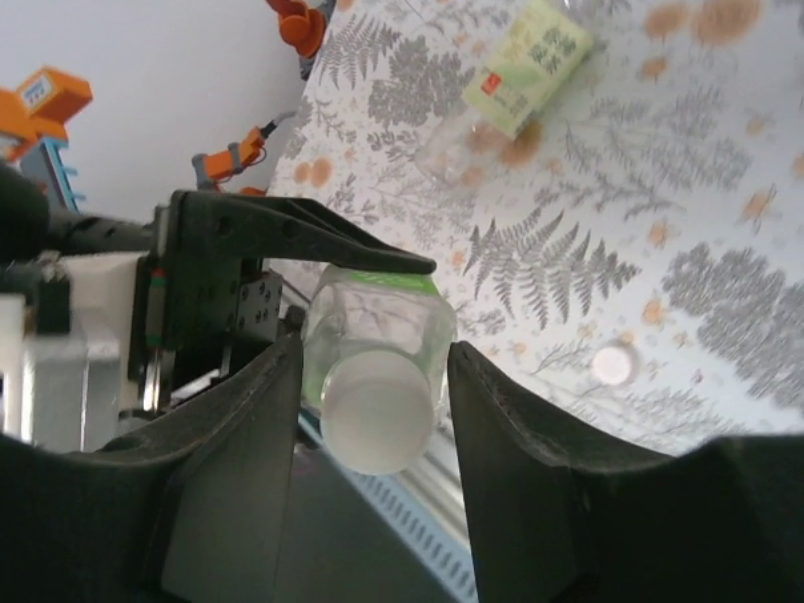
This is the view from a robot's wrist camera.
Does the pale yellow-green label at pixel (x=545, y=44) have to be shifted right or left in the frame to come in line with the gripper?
Left

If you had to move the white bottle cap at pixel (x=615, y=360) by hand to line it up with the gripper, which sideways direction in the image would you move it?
Left

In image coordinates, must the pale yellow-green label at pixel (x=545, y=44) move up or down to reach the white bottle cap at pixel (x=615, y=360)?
Down

